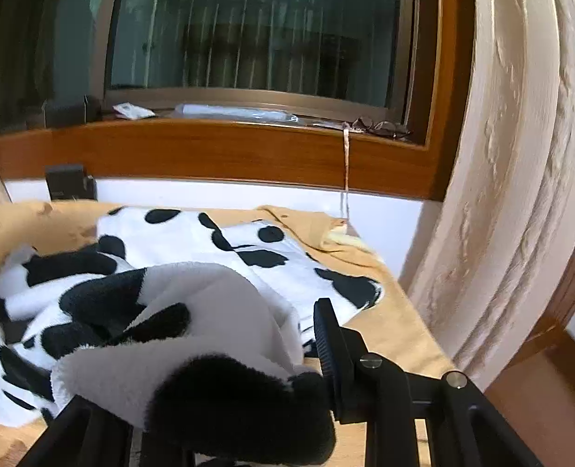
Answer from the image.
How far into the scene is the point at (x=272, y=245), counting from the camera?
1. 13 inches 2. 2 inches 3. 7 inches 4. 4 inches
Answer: 1. 13 inches
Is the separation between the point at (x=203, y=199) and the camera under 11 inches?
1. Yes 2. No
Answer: 2. No
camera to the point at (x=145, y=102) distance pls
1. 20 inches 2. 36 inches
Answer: 1. 20 inches
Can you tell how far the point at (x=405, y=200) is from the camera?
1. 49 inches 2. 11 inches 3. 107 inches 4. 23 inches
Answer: 4. 23 inches
